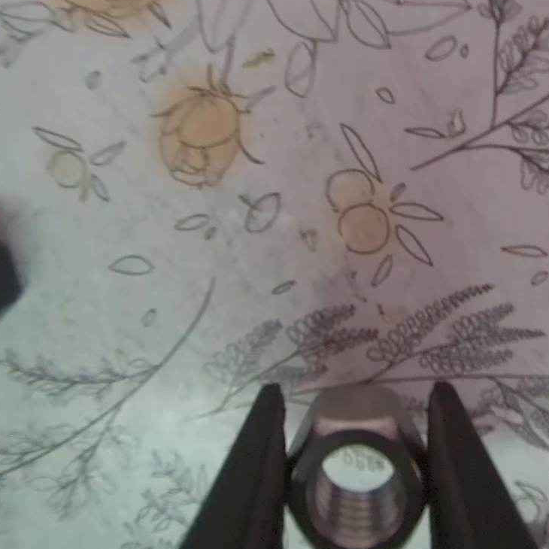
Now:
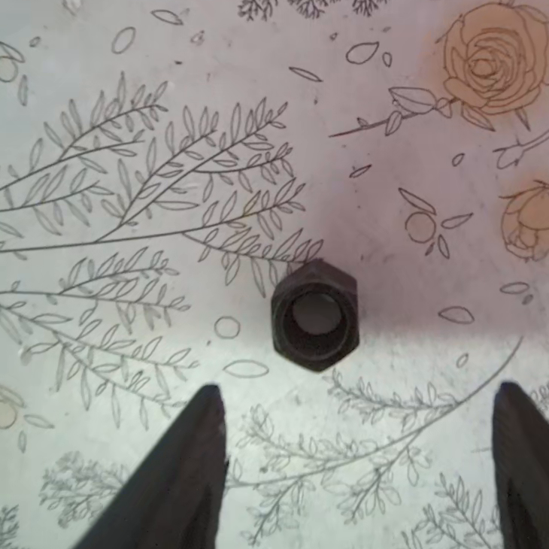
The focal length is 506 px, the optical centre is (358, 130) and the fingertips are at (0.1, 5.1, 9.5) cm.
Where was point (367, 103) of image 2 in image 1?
out of view
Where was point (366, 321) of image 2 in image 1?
[31, 289]
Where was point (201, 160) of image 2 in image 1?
out of view
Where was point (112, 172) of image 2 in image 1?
out of view
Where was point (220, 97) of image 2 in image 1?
out of view
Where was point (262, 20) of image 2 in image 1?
out of view
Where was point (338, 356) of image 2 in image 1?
out of view
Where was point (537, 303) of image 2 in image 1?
[222, 236]
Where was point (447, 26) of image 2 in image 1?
out of view
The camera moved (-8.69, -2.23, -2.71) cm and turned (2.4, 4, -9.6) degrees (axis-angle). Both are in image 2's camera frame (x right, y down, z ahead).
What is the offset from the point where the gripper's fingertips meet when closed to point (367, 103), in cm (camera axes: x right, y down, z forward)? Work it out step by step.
Same point in image 1: out of view, so can't triangulate
Depth by eye ~ 12.9 cm
Right of the camera = (x - centre x) * depth / focal length = (367 - 358) * 12.9 / 506 = 0.2 cm
Down from the camera = (y - centre y) * depth / focal length = (103 - 130) * 12.9 / 506 = -0.7 cm
Offset = (right, down, depth) - fingertips = (0.2, -0.7, 12.9) - (0.1, 5.1, 9.5) = (0.1, -5.8, 3.4) cm
If I closed now, would that point be between the fingertips? no
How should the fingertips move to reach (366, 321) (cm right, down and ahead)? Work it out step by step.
Same point in image 1: (31, 289)
Lens distortion: small
Corrected for the turn = (31, 289) rotated by (-2.4, -4, 9.6) degrees = (-52, 258)
Disparity in x = -52 - 366 = -418 px
Pixels from centre = -52 - 358 = -410 px
Depth = (focal length * move right - pixels from centre * move ahead) / disparity = (506 * (-8.69) - (-410) * (-2.71)) / (-418) = (-4397.14 - 1111.1) / (-418) = -5508.24 / (-418) = 13.2 cm
Right of the camera ~ 0.2 cm
Down from the camera ~ 4.6 cm
Offset = (right, down, depth) - fingertips = (0.2, 4.6, 13.2) - (0.1, 5.1, 9.5) = (0.1, -0.5, 3.7) cm
If I closed now, would that point be between the fingertips? no
